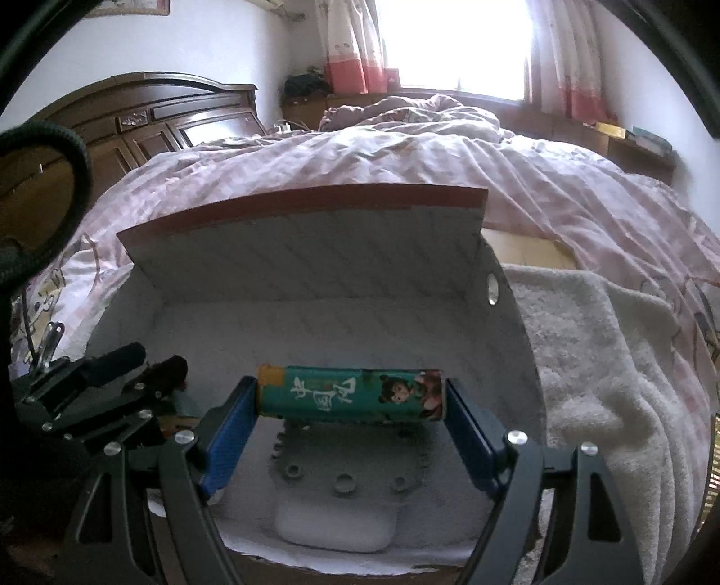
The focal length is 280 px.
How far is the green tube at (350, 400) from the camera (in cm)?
11.4
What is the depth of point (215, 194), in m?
0.381
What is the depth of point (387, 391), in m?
0.105
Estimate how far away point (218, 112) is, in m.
1.162
